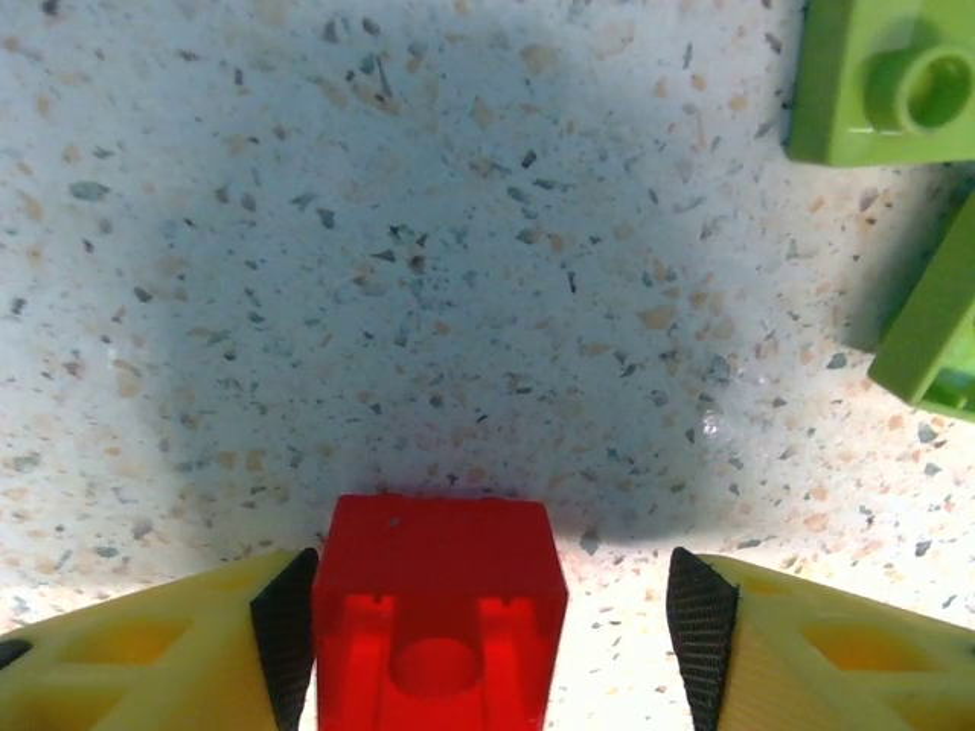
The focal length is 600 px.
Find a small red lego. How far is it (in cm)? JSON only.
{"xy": [442, 594], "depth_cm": 7.3}
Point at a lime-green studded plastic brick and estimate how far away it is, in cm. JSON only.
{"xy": [885, 87], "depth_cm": 6.4}
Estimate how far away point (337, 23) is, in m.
0.068
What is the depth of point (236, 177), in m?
0.074
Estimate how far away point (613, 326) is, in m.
0.086
